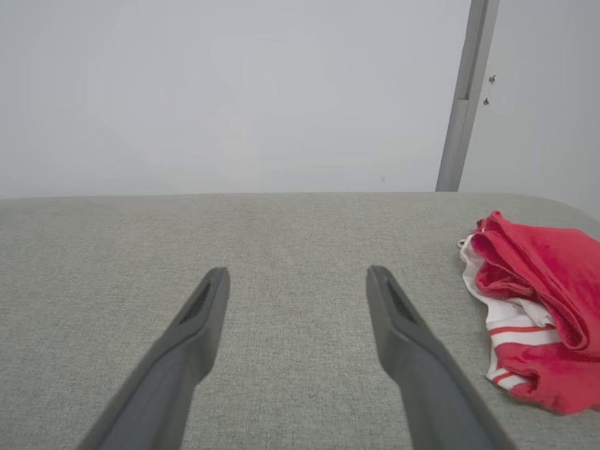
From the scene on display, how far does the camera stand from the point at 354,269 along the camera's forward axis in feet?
0.96

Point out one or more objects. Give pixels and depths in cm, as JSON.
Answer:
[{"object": "garment", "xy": [598, 301], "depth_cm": 21.6}]

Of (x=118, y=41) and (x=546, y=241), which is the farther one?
(x=118, y=41)

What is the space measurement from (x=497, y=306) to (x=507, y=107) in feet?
1.73

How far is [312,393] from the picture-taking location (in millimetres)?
202

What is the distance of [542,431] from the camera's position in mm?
185

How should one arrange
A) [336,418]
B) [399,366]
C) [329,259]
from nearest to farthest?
[399,366]
[336,418]
[329,259]

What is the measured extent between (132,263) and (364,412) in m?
0.23

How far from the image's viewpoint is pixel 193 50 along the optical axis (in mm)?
514

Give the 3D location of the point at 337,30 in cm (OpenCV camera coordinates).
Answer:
(5.8, -30.0, 51.3)

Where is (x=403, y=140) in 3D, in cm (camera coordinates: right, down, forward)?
(18.5, -15.1, 60.4)

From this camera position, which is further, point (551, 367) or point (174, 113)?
point (174, 113)

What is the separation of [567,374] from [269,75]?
51.8 cm

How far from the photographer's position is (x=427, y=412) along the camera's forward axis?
6.8cm

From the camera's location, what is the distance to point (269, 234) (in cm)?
34.5

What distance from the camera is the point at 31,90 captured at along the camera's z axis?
1.718 feet

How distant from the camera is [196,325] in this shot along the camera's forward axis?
0.268ft

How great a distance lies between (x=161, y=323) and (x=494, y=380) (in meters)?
0.22
